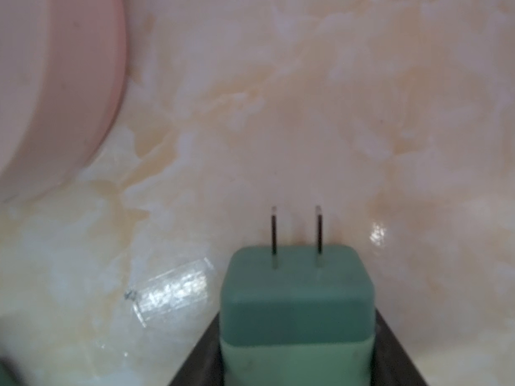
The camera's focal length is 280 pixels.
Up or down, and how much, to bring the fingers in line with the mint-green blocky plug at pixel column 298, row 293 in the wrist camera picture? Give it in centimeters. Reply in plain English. Looks like 3.0 cm up.
